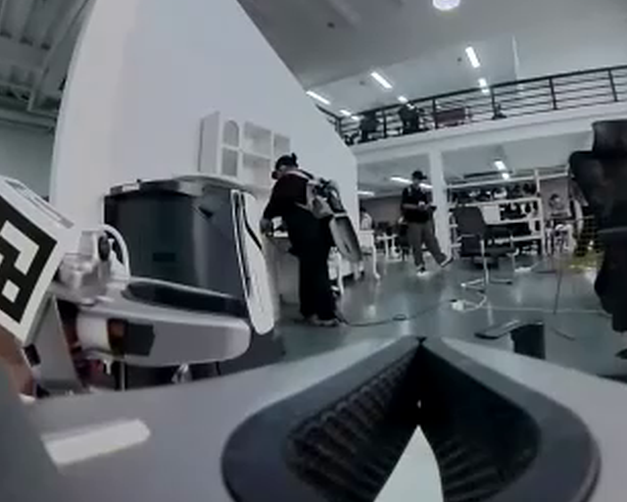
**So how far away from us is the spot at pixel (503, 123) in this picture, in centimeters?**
roughly 438.5 cm

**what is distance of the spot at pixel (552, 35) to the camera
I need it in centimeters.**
roughly 368.1 cm

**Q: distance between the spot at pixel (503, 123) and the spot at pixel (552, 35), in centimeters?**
roughly 221.5 cm

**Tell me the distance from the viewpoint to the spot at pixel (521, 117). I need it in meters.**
roughly 4.116 m

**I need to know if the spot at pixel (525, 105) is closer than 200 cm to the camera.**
no

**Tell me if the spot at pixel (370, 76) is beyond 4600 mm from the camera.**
yes

